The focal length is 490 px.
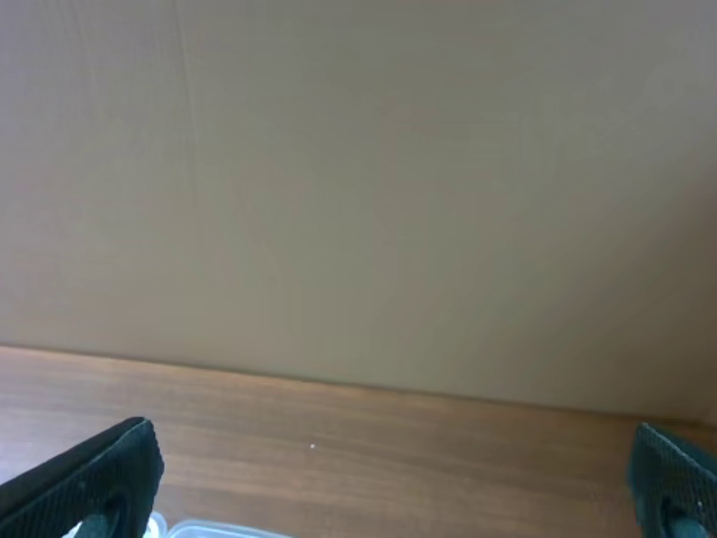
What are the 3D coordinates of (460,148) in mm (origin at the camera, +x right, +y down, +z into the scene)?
(101, -118, 470)

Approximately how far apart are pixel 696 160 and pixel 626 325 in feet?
0.770

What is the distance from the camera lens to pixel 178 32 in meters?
0.431

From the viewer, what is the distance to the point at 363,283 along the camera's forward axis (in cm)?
60.3

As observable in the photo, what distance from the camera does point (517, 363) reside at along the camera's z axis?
0.668 meters

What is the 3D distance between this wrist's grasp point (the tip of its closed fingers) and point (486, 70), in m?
0.400

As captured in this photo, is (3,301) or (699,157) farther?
(3,301)

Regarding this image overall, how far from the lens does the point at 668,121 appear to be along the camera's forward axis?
0.426 meters

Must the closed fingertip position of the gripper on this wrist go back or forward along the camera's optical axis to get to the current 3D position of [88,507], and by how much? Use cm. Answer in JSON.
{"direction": "back", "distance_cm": 1.8}

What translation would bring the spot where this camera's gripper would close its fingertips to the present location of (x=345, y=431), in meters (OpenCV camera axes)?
(-0.023, 0.190, 0.580)

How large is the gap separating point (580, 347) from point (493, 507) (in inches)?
9.31

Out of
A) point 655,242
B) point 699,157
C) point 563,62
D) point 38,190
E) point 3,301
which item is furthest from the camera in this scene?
point 3,301

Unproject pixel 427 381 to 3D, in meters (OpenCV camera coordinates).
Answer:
(0.104, 0.167, 0.714)

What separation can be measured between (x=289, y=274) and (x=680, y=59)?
0.458 metres

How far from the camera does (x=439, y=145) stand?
47.0 cm

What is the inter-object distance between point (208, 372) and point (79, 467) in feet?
2.295

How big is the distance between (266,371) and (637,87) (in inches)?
23.58

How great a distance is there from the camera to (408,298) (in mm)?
610

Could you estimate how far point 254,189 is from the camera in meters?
0.531

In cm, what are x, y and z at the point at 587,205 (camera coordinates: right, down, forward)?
(24.2, -6.7, 49.4)

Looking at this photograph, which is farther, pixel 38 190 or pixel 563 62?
pixel 38 190

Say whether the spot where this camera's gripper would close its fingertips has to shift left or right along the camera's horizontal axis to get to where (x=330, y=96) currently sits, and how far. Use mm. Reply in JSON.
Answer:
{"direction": "left", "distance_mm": 32}

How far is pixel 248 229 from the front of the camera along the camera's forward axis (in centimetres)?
57.0

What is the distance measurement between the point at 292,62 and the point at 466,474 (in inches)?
21.18

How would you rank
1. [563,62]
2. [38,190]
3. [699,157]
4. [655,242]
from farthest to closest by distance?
[38,190] > [655,242] > [699,157] > [563,62]

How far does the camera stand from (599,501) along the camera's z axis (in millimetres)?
610

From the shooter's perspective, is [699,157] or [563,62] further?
[699,157]
